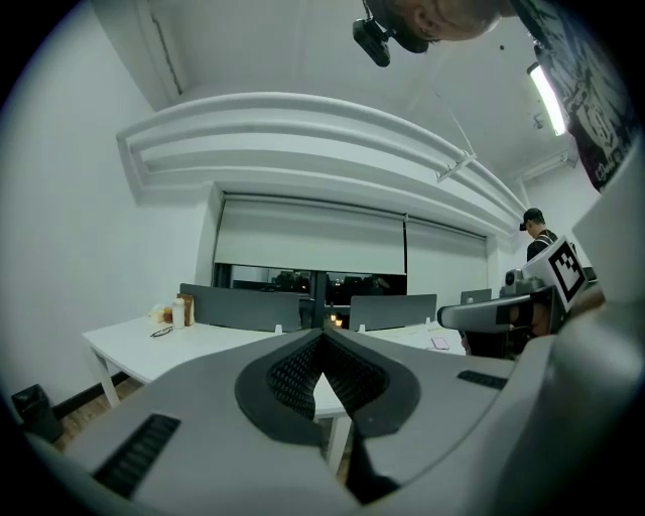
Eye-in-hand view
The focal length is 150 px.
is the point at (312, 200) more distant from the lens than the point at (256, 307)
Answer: yes
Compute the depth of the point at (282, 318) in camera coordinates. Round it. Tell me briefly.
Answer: It's roughly 88 centimetres from the lens.
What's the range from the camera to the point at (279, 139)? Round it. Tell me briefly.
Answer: Approximately 98 centimetres.
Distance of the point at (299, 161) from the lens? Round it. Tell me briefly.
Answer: I'd estimate 106 centimetres.
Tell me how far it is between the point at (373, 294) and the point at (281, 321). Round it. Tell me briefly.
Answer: Around 86 centimetres.
